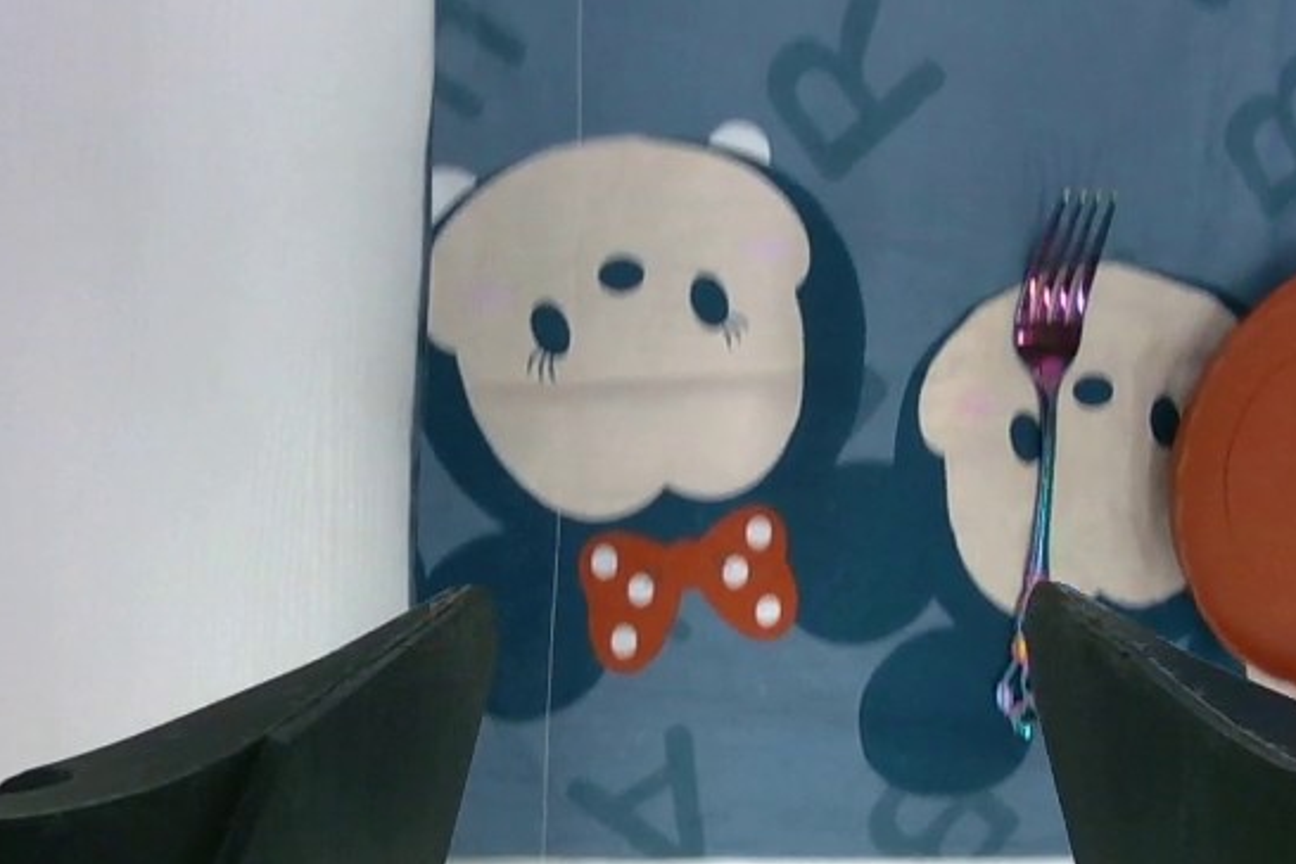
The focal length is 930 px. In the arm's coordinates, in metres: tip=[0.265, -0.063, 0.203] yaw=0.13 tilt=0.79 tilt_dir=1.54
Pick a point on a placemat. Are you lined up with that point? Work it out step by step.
Placemat: at (756, 157)
Going straight down, the gripper lands at: (677, 496)
Offset right in the picture ≈ 0.027 m
Offset up in the picture ≈ 0.117 m
Picture right, in the arm's axes = (cos(yaw), sin(yaw)) = (cos(0.13), sin(0.13)) = (0.992, 0.130)
Picture up, in the arm's axes = (-sin(yaw), cos(yaw)) = (-0.130, 0.992)
Move = offset right × picture right + offset up × picture up = 0.027 × (0.992, 0.130) + 0.117 × (-0.130, 0.992) = (0.012, 0.120) m
Target = tip + move = (0.265, -0.063) + (0.012, 0.120) = (0.277, 0.057) m
Length of the move = √(0.012² + 0.120²) = 0.121 m
Lined up (within 0.02 m)? 0.121 ≥ 0.02, so no
